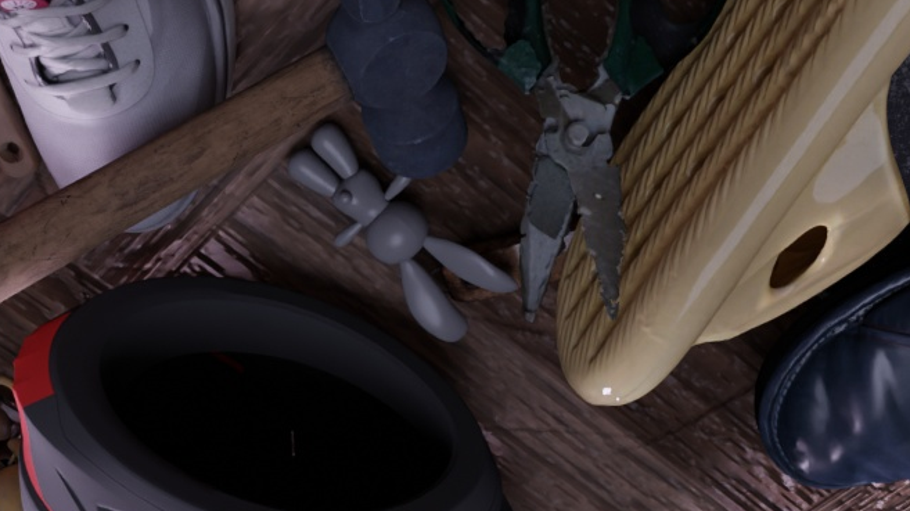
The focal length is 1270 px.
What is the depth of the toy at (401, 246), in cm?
55.7
